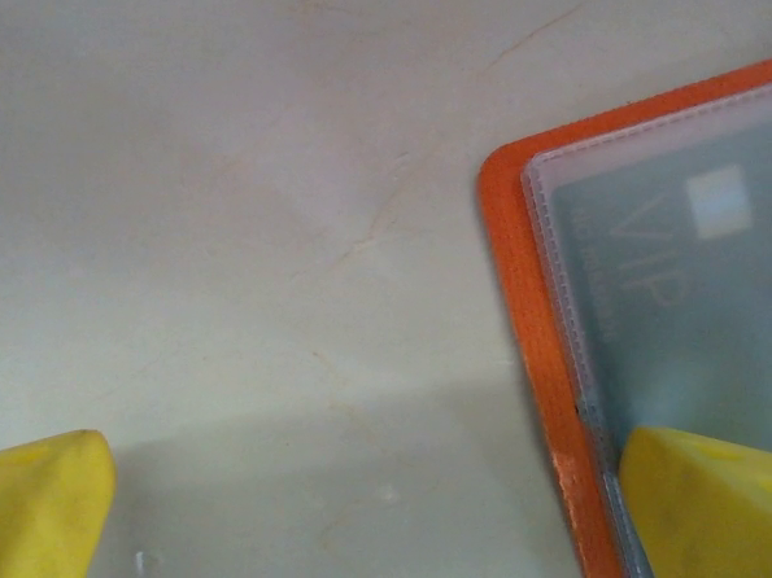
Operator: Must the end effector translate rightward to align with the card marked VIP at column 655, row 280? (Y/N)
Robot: Y.
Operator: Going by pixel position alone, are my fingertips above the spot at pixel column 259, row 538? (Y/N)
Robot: Y.
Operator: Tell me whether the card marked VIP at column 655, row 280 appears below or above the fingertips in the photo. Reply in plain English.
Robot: In the photo, the card marked VIP at column 655, row 280 is above the fingertips.
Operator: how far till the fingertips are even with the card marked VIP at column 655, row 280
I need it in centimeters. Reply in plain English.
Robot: For the fingertips to be even with the card marked VIP at column 655, row 280, the arm must advance 1.4 centimeters.
